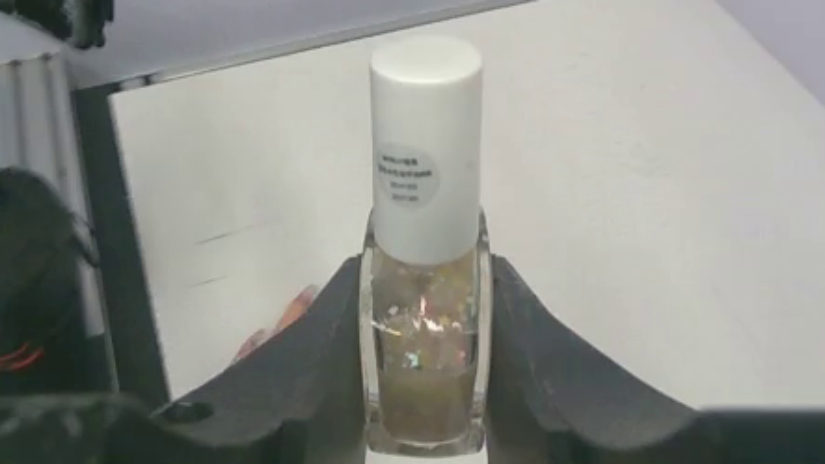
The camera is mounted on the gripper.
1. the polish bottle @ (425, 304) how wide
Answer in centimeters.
1.9 centimeters
